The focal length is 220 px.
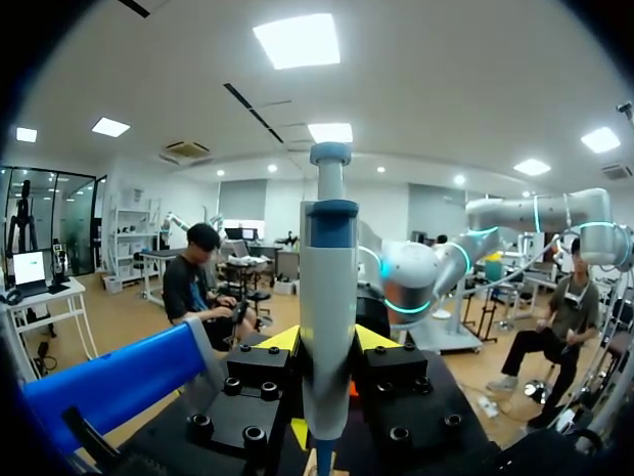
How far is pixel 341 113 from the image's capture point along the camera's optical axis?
237.2 centimetres

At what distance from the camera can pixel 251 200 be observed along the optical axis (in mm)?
5703

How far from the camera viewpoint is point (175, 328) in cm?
21.2

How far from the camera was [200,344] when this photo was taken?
230mm

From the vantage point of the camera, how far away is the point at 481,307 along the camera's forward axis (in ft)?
9.817

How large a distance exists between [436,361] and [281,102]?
8.820ft

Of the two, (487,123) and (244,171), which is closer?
(487,123)

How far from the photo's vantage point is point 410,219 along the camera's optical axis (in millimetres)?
5075

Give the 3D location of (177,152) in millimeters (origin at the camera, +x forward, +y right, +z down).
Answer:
(3358, -2727, -1693)

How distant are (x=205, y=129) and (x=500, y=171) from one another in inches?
208.24

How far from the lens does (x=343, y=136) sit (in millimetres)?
2971

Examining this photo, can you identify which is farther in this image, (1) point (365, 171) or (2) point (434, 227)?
(2) point (434, 227)

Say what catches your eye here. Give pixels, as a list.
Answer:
- pipette (327,298)

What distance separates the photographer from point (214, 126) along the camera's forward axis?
8.595 ft

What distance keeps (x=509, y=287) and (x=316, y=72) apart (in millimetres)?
3030

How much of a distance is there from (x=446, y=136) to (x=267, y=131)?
2640mm

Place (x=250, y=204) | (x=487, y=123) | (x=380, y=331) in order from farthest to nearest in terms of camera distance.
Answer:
(x=250, y=204), (x=487, y=123), (x=380, y=331)

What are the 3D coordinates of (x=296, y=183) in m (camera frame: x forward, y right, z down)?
(5.503, -0.546, -1.406)
